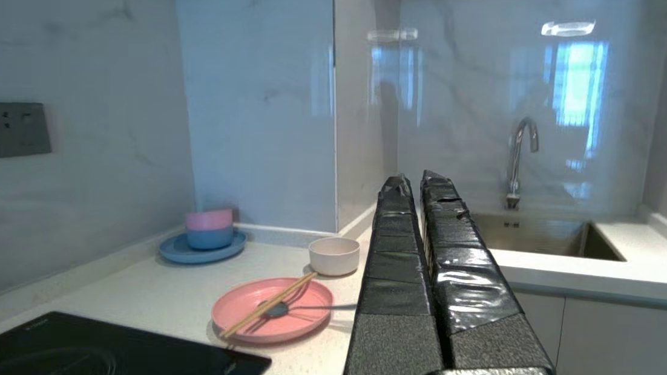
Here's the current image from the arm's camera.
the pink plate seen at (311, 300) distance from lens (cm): 71
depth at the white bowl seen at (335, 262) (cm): 82
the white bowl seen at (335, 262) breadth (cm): 10
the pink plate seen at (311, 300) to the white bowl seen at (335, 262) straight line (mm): 128
